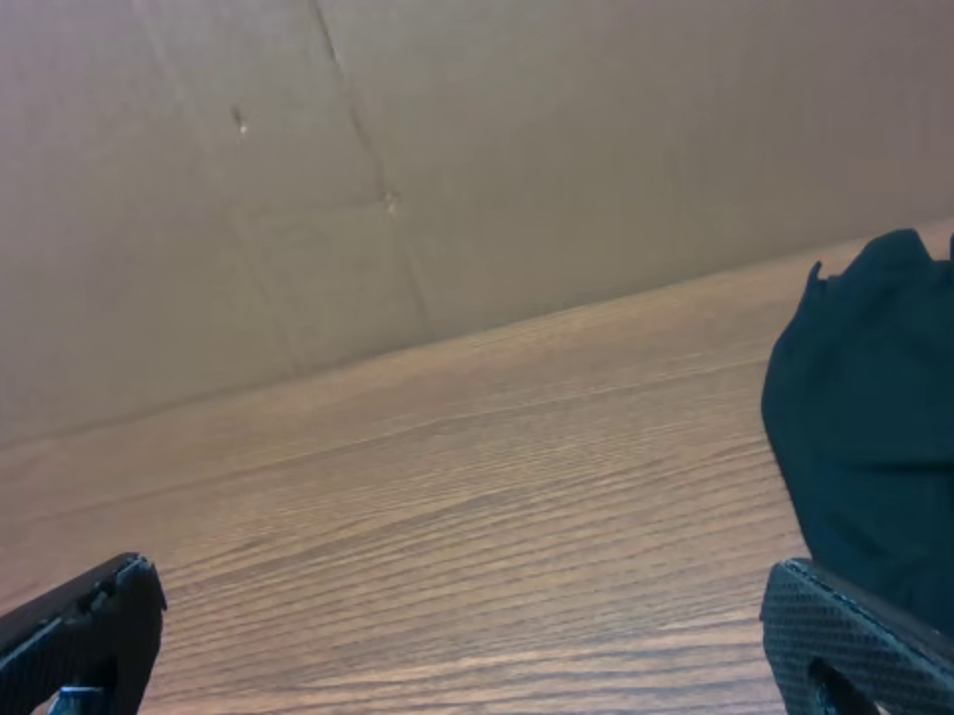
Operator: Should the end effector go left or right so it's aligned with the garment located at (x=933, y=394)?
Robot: right
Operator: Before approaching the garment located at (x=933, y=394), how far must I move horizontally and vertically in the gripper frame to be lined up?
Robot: right: 27.1 cm and down: 10.3 cm
